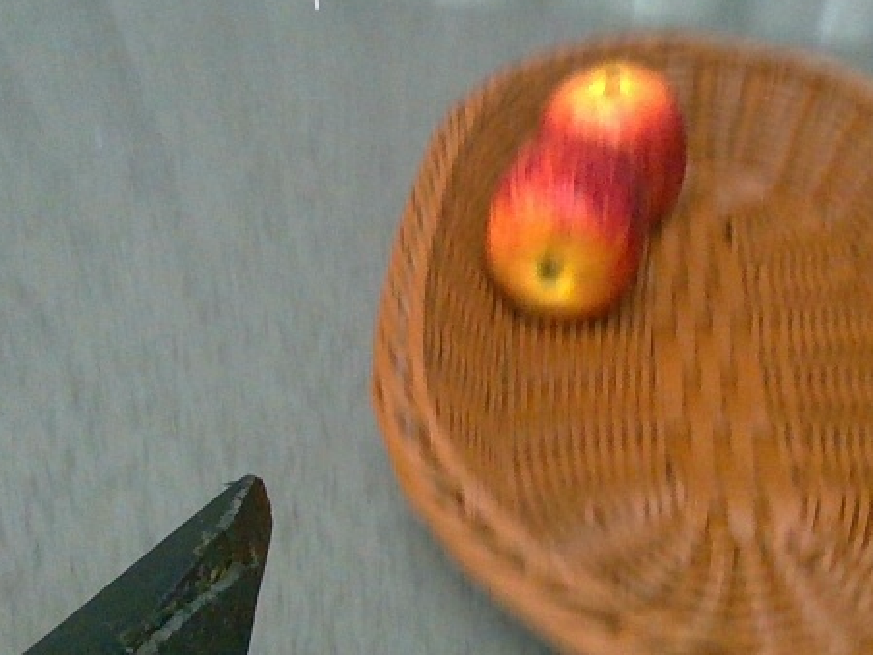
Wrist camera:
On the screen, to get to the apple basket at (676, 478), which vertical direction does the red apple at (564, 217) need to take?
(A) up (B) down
B
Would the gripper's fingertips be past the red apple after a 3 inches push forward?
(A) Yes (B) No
B
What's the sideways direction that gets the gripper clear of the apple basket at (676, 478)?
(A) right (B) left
B
